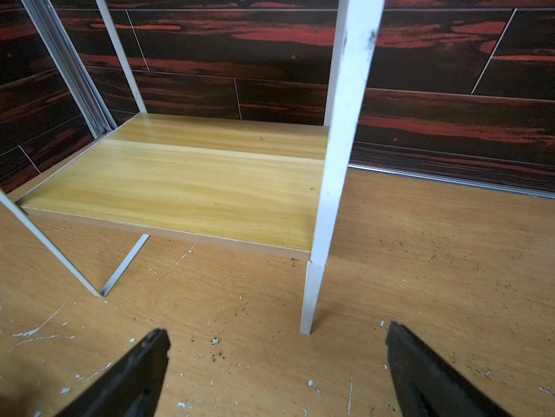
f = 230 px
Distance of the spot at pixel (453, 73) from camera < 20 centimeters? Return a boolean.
False

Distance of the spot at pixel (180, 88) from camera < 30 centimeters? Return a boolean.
False

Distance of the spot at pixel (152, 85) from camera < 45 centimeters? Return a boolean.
False

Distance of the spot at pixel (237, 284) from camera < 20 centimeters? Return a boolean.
False

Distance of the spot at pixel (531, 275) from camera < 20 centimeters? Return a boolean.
False

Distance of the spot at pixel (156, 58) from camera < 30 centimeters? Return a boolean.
False

